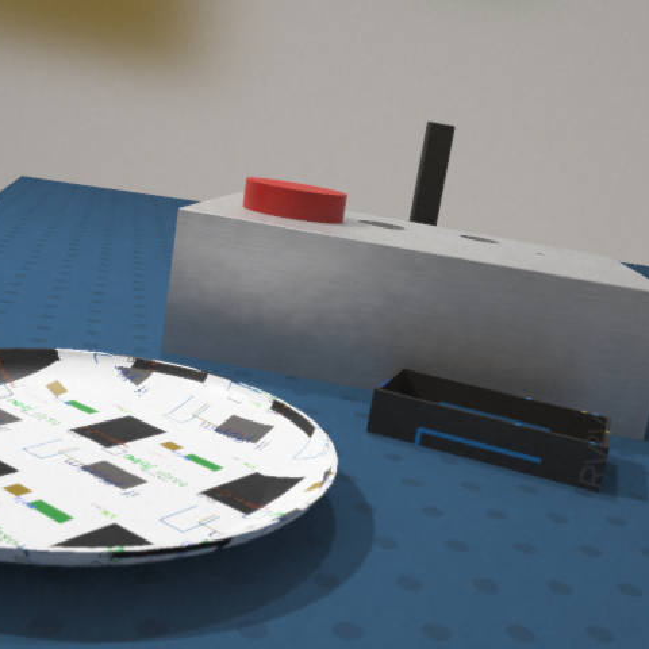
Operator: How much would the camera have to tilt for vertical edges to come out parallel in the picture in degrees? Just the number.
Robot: 12
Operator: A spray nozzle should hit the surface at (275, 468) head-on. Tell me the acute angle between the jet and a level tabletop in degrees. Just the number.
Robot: 68
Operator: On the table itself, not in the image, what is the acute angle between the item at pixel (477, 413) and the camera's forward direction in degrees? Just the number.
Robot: 73
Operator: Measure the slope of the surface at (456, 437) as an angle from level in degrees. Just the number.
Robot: 90
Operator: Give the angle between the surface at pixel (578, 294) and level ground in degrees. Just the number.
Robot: 90
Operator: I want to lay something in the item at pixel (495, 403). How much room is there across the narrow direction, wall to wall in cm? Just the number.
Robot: 4
